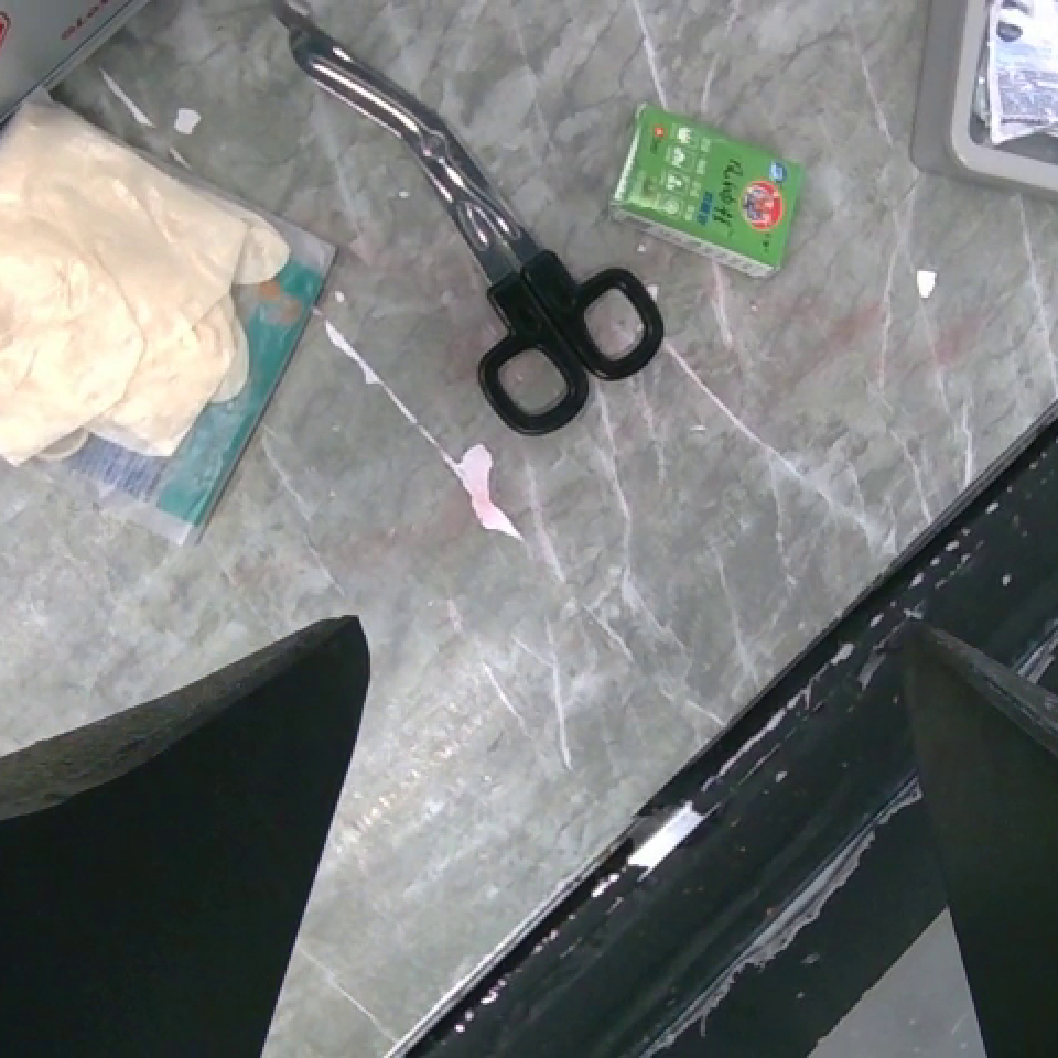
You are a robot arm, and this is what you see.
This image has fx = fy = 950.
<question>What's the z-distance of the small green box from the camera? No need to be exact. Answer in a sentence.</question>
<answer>By my estimate, the small green box is 295 mm from the camera.</answer>
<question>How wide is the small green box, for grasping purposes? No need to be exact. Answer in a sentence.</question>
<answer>The small green box measures 36 mm across.</answer>
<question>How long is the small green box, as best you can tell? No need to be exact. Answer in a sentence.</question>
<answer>The maximum extent of the small green box is roughly 57 mm.</answer>
